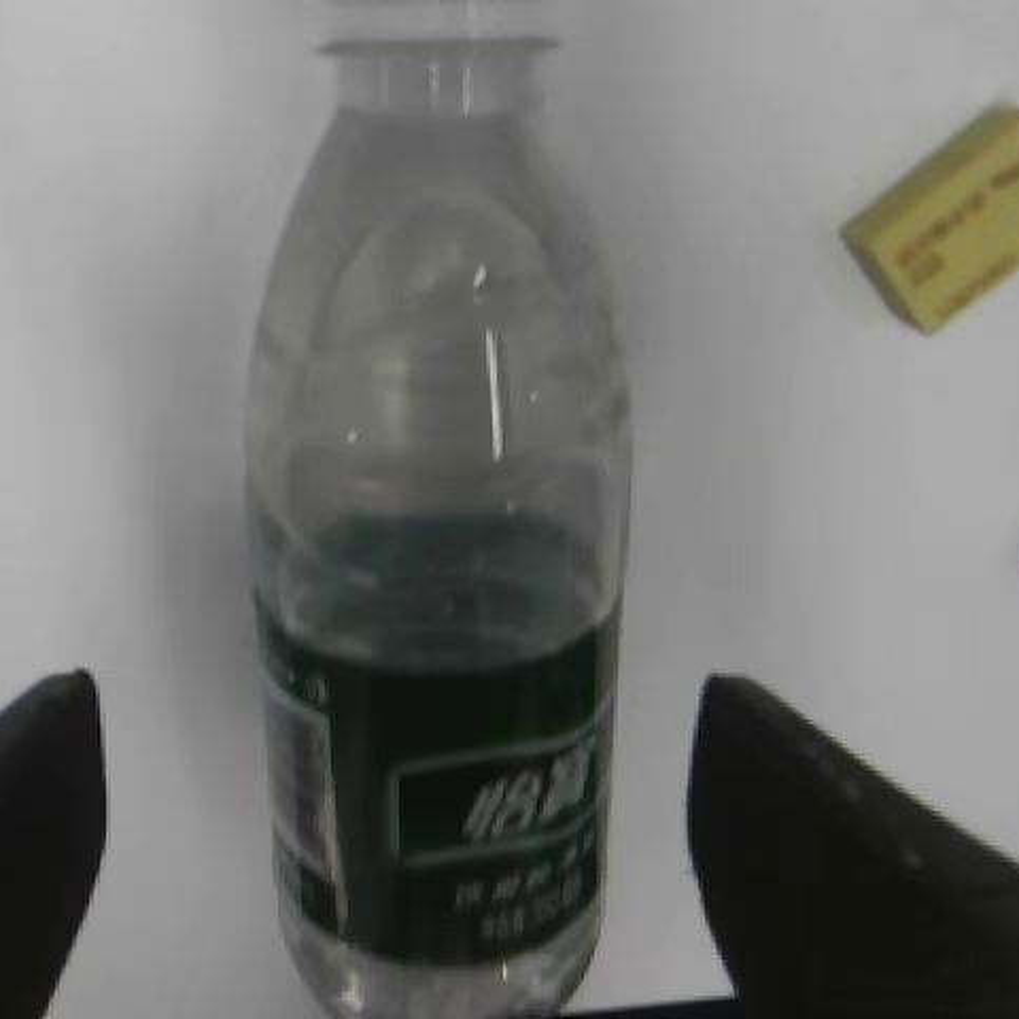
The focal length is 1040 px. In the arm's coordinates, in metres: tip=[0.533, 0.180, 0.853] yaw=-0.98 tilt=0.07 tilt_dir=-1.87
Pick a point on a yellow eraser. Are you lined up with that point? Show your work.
Yellow eraser: at (962, 221)
Going straight down, the gripper lands at: (384, 643)
Gap right in the picture ≈ 0.095 m
Gap up in the picture ≈ 0.050 m
Picture right, in the arm's axes = (cos(yaw), sin(yaw)) = (cos(-0.98), sin(-0.98)) = (0.557, -0.830)
Picture up, in the arm's axes = (-sin(yaw), cos(yaw)) = (0.830, 0.557)
Move = gap right × picture right + gap up × picture up = 0.095 × (0.557, -0.830) + 0.050 × (0.830, 0.557) = (0.094, -0.051) m
Goal = tip + move = (0.533, 0.180) + (0.094, -0.051) = (0.627, 0.129) m
Length of the move = √(0.094² + (-0.051)²) = 0.107 m
Lined up (within 0.02 m)? 0.107 ≥ 0.02, so no
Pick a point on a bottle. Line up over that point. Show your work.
Bottle: at (440, 404)
Going straight down, the gripper lands at: (384, 643)
Gap right in the picture ≈ 0.006 m
Gap up in the picture ≈ 0.034 m
Picture right, in the arm's axes = (cos(yaw), sin(yaw)) = (cos(-0.98), sin(-0.98)) = (0.557, -0.830)
Picture up, in the arm's axes = (-sin(yaw), cos(yaw)) = (0.830, 0.557)
Move = gap right × picture right + gap up × picture up = 0.006 × (0.557, -0.830) + 0.034 × (0.830, 0.557) = (0.032, 0.014) m
Goal = tip + move = (0.533, 0.180) + (0.032, 0.014) = (0.565, 0.194) m
Length of the move = √(0.032² + 0.014²) = 0.035 m
Lined up to begin with (within 0.02 m)? 0.035 ≥ 0.02, so no
